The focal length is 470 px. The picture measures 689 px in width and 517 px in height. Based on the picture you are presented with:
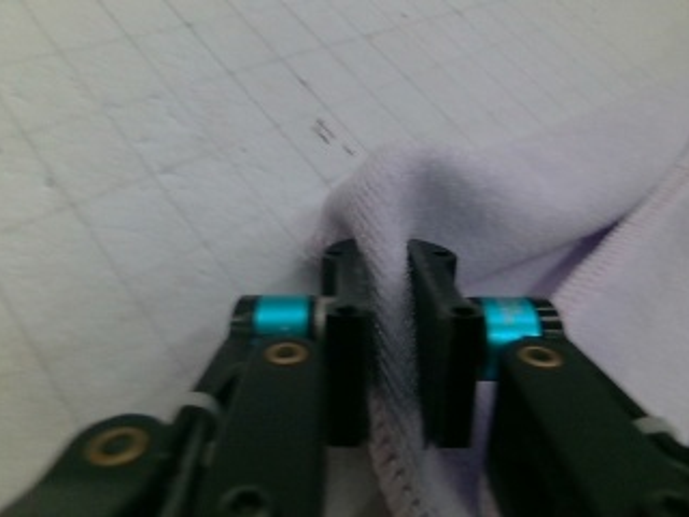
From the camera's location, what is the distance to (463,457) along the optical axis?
8.5 centimetres

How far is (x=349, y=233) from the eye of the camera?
0.333ft

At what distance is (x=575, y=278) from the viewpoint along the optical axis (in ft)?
0.42

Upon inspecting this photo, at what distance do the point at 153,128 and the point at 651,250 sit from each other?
15.5 cm

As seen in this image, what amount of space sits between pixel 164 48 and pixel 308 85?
0.04m

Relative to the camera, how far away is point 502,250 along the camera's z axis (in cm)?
12.4

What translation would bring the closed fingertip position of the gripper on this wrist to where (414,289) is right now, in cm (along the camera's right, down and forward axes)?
(0.5, -0.1, -2.0)

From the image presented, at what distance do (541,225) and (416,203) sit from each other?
0.04m

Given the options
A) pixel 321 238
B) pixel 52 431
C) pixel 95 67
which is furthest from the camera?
pixel 95 67

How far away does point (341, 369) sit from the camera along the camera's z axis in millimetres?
76

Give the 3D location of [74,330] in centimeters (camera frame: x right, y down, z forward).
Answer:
(-5.3, 1.4, 9.1)

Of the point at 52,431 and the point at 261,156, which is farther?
the point at 261,156

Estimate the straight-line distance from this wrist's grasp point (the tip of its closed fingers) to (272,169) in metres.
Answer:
0.04

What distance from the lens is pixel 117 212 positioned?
107 millimetres

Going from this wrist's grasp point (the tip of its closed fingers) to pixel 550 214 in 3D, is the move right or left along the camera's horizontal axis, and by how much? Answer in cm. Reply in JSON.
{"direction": "right", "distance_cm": 5.1}

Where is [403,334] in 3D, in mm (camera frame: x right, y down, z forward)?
(11, 15, 91)

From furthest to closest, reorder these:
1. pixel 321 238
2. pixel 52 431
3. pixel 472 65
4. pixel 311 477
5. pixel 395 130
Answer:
pixel 472 65 > pixel 395 130 > pixel 321 238 > pixel 52 431 > pixel 311 477

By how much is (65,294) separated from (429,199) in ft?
0.28

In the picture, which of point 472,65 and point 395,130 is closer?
point 395,130

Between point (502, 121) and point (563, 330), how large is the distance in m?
0.12

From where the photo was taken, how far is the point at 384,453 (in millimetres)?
83

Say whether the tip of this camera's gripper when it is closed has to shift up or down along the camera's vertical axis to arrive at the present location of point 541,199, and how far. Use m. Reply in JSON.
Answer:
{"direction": "up", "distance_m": 0.025}

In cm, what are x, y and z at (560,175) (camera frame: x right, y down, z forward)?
(7.2, -2.8, 15.6)

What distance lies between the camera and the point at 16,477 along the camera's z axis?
7.7cm

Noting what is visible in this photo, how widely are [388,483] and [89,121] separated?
0.11 meters

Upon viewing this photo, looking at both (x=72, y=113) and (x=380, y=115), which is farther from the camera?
(x=380, y=115)

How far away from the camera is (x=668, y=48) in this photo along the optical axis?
26.1 cm
